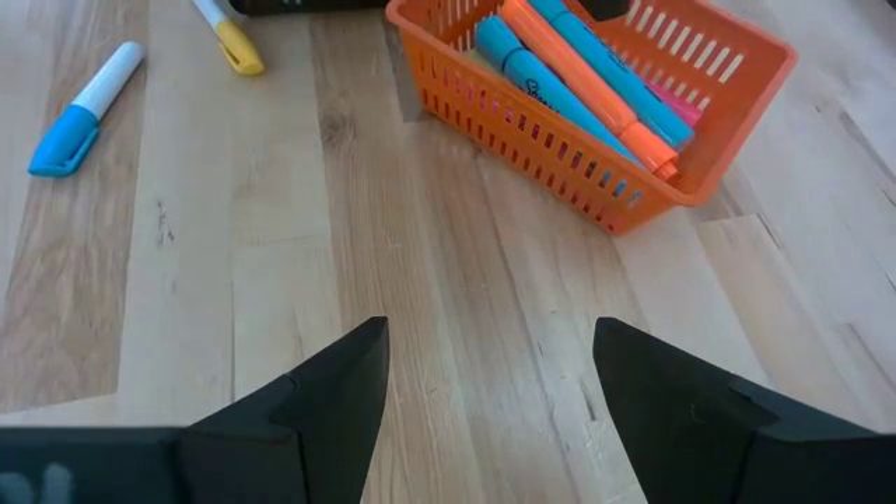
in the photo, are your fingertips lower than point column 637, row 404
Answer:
No.
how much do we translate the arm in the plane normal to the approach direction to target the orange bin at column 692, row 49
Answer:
11.1 cm to the right, 7.2 cm up.
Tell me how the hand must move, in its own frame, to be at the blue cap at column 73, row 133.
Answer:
18.8 cm to the left, 3.5 cm up, 12.1 cm forward.
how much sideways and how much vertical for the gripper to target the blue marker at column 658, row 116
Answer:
8.4 cm to the right, 4.2 cm up.
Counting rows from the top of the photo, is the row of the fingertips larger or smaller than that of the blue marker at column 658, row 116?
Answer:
Larger.
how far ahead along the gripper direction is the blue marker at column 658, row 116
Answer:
11.9 cm.
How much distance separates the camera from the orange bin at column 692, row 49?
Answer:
22.7 cm.
